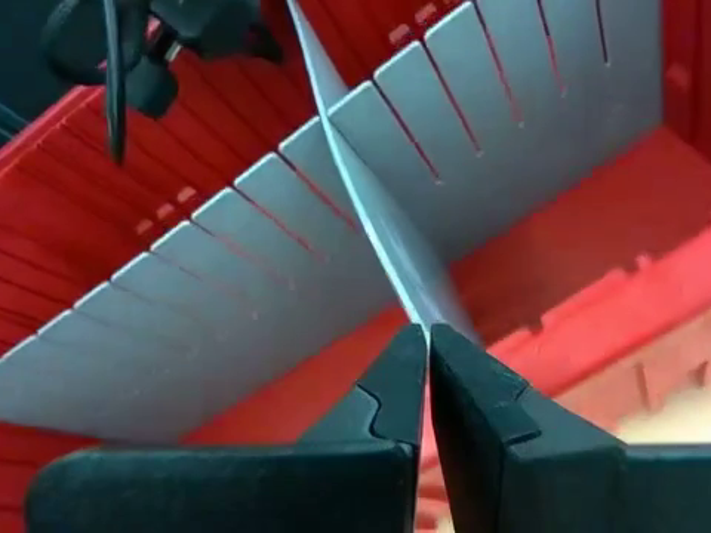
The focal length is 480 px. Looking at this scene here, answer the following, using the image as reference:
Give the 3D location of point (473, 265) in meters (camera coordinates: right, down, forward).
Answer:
(0.085, -0.001, 0.342)

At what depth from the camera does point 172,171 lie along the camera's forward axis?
0.390m

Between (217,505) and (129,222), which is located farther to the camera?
(129,222)

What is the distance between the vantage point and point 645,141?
0.316 metres

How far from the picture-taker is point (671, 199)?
29.6cm

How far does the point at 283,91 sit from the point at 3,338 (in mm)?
256

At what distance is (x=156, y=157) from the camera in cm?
37.8

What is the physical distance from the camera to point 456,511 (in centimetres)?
7.9

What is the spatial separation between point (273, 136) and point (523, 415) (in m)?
0.373

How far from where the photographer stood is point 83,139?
1.136 feet

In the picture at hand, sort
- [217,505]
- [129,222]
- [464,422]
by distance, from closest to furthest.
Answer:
1. [217,505]
2. [464,422]
3. [129,222]

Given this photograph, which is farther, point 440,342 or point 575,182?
point 575,182

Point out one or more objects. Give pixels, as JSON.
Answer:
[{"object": "cross divider panel", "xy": [360, 222]}]

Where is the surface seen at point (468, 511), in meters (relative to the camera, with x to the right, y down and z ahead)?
(0.017, 0.037, 0.072)

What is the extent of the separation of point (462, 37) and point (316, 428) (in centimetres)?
20.7

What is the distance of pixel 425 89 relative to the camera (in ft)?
0.760

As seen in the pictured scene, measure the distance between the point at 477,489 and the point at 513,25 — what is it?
0.723 ft

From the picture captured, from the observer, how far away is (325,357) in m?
0.363
